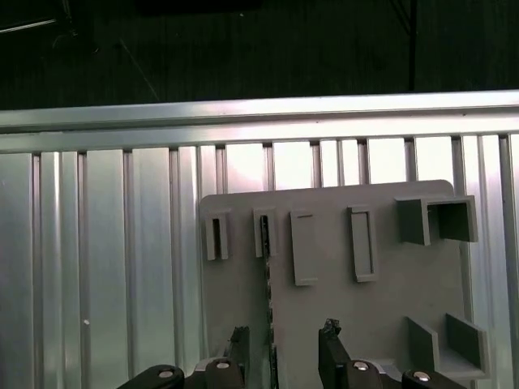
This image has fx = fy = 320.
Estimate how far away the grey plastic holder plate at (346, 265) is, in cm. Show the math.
True size ≈ 20.9 cm
Edges: (204, 296), (461, 279)
Size in pixels = sqrt((461 - 204)^2 + (296 - 279)^2) = 258 px
Depth = focal length * true size / size in pixels = 320 * 20.9 / 258 = 25.9 cm
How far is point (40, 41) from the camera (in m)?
1.063
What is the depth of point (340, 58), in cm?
105.8
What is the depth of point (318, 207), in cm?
26.1
